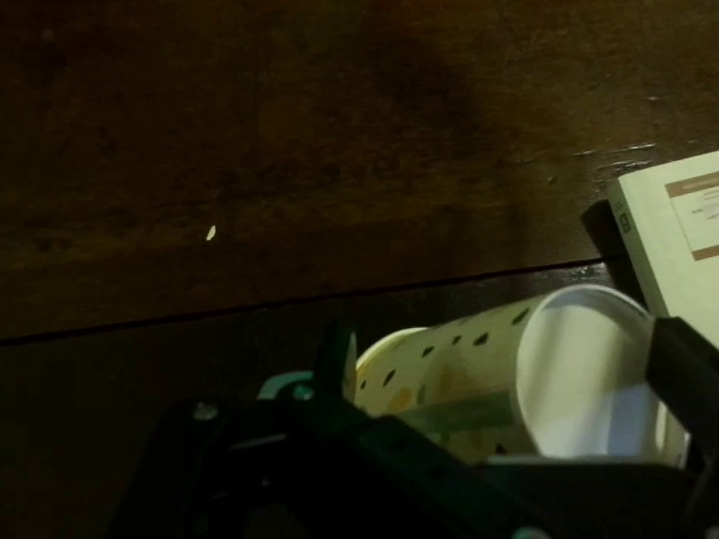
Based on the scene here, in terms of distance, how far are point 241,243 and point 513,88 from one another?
177 mm

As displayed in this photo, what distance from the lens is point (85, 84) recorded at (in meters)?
0.336

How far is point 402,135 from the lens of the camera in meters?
0.307

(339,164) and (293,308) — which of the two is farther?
(339,164)

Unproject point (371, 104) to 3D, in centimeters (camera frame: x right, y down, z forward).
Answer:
(0.7, -9.5, 31.6)

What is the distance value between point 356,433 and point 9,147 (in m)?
0.315

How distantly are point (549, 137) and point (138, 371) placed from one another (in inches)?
9.67

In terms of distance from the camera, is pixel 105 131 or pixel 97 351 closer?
pixel 97 351

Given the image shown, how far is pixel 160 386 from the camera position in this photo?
268 millimetres

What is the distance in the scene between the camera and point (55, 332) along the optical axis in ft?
0.926

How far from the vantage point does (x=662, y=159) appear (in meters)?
0.290

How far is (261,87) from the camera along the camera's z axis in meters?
0.326

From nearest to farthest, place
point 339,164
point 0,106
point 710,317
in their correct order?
point 710,317 → point 339,164 → point 0,106

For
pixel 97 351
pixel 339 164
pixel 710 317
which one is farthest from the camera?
pixel 339 164

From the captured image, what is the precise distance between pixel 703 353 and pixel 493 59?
9.54 inches

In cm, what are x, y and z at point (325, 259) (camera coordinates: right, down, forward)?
(-1.7, -0.5, 28.3)

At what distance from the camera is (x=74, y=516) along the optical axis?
0.838 ft

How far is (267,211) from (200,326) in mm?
68

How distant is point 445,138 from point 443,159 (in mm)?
13

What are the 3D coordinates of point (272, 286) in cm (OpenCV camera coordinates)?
(-4.3, 0.8, 28.0)

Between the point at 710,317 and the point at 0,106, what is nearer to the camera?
the point at 710,317

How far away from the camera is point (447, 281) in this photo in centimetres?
27.5

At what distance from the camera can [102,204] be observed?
0.305 metres
